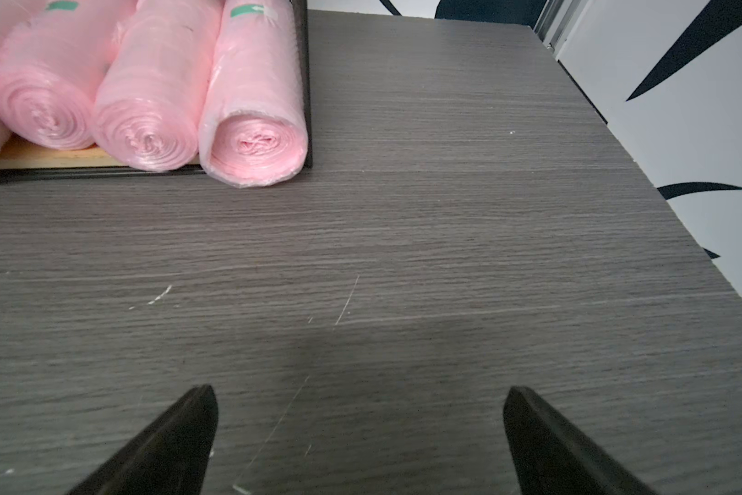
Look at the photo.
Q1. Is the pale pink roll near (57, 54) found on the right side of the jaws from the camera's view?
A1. No

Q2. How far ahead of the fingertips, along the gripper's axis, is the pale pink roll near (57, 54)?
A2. 11 cm forward.

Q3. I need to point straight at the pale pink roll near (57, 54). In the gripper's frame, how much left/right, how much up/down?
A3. 16 cm left; 9 cm up.

